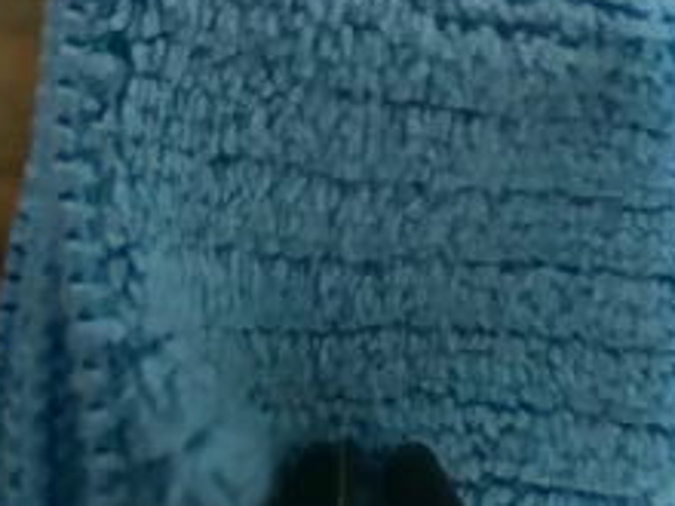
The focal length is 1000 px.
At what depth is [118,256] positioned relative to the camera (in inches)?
3.40

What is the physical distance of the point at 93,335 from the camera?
8.6 cm

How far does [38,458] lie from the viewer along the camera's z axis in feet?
0.288

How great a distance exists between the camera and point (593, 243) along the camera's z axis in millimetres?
103

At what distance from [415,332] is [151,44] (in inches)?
1.46

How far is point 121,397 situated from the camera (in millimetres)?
86

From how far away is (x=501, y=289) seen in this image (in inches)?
3.94

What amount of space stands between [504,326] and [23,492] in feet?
0.155

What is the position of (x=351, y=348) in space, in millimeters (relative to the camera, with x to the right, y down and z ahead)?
(1, 9, 96)

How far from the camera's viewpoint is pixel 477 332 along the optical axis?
100 millimetres

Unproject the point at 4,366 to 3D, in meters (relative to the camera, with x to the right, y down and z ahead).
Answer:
(-0.029, 0.010, 0.089)

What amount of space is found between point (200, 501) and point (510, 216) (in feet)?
0.130

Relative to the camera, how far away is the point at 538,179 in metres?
0.100

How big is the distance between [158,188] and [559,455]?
0.049 m

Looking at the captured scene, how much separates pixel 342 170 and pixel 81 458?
1.33 inches

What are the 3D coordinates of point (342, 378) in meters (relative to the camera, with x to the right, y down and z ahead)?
(0.001, 0.012, 0.096)

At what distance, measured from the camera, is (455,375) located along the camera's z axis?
10.0cm
